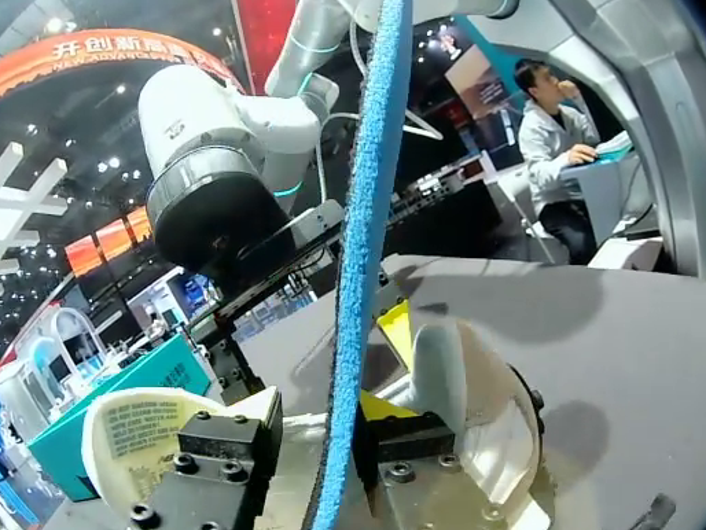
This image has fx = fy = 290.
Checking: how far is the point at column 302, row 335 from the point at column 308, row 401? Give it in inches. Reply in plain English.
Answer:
The estimated distance from the point at column 308, row 401 to the point at column 302, row 335 is 11.6 inches.
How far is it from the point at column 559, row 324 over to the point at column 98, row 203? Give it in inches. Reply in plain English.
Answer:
The point at column 98, row 203 lies at a distance from the point at column 559, row 324 of about 294.7 inches.
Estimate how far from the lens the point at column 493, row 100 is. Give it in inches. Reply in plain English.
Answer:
In this image, the depth of the point at column 493, row 100 is roughly 148.2 inches.
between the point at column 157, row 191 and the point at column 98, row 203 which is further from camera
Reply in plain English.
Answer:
For the point at column 157, row 191 versus the point at column 98, row 203, the deeper object is the point at column 98, row 203.
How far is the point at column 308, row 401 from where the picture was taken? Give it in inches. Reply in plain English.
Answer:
Seen from the camera, the point at column 308, row 401 lies at a depth of 13.1 inches.
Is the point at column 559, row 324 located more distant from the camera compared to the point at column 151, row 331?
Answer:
nope
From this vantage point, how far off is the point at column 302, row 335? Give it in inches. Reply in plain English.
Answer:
The camera is separated from the point at column 302, row 335 by 24.4 inches.
